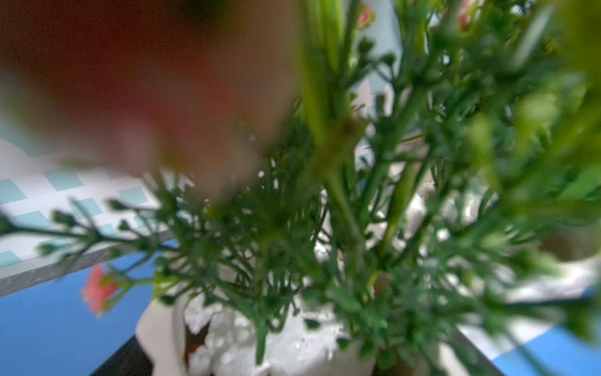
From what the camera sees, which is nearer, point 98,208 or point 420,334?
point 420,334

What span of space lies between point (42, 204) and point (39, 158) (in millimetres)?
67

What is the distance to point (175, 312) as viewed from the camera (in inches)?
2.75

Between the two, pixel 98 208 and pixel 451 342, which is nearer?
pixel 451 342

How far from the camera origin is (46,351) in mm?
239

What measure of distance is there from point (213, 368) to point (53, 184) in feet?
1.185

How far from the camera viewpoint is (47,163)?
275 millimetres

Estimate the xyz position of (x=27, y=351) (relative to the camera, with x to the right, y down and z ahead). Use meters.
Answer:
(-0.283, 0.159, 0.239)

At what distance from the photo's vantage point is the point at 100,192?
0.321 meters

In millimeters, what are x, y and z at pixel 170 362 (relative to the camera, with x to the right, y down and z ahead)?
(-38, 47, 68)

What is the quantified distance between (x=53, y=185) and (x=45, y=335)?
16.2 centimetres

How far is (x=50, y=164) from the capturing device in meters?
0.277

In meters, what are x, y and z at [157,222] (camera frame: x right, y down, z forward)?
(-0.038, 0.009, 0.062)

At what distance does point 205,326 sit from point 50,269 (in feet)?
1.189

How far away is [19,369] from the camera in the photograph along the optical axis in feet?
0.750

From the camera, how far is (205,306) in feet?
0.263

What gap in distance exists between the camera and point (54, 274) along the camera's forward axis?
296 mm

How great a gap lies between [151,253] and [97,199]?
360 millimetres

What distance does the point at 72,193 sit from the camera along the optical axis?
0.306 m
